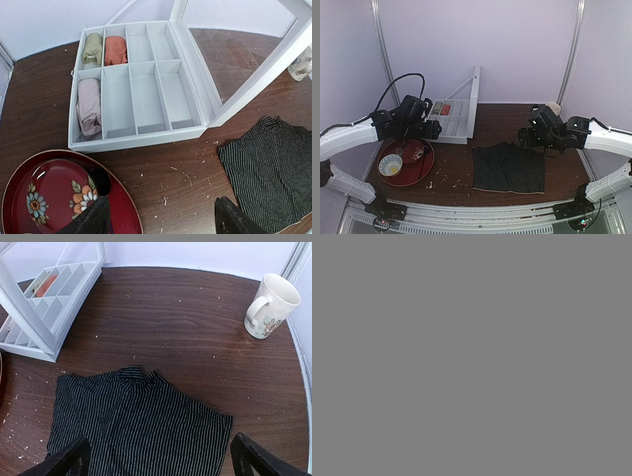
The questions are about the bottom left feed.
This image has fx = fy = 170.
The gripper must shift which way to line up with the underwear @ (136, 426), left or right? left
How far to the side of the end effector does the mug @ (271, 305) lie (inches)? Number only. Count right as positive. 8.3
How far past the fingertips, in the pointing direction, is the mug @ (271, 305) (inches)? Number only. 8.1
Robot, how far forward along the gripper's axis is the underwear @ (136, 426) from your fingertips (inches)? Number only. 5.5
